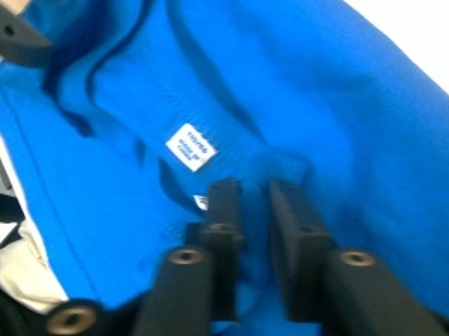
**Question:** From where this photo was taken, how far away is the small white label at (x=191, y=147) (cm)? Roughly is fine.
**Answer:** Roughly 13cm.

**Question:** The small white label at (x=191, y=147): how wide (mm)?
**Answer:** Roughly 13mm.

